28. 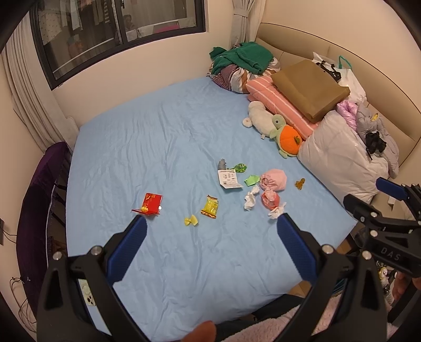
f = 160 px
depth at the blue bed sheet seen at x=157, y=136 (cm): 92.6
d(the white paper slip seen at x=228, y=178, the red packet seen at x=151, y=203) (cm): 37.1
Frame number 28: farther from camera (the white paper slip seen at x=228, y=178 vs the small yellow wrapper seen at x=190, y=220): white paper slip
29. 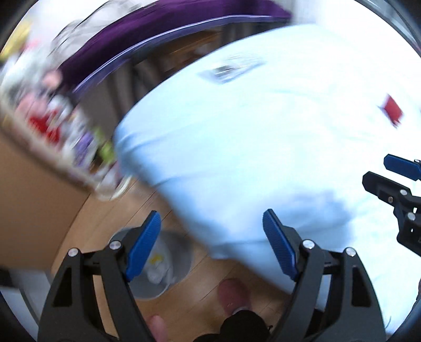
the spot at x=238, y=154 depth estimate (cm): 23.2
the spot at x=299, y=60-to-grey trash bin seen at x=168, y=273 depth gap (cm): 19.9
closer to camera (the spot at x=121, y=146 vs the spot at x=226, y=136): spot at x=226, y=136
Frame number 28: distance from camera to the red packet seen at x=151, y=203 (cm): 68.0
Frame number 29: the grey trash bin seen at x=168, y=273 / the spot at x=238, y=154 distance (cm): 57.9
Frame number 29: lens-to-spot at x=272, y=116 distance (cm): 25.6
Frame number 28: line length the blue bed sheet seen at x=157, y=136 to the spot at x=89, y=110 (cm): 93.4
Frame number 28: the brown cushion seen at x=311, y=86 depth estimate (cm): 67.2
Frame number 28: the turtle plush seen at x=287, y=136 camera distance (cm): 77.2
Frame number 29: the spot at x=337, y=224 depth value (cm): 17.7
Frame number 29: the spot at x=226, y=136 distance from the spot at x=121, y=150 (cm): 23.3
